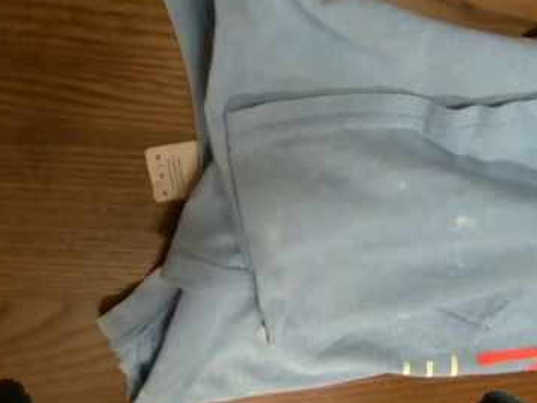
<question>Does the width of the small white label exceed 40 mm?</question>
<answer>no</answer>
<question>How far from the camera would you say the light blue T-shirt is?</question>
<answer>230 mm</answer>
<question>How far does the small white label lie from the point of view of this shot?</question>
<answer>223 mm</answer>
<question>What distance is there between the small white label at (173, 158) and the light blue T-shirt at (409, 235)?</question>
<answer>115 mm</answer>
